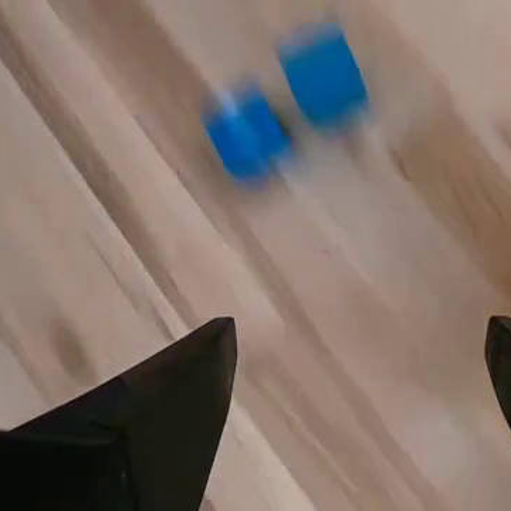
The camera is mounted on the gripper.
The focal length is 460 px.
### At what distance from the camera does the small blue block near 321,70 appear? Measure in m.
approx. 0.195 m

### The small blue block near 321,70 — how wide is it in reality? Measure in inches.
approx. 1.2 in

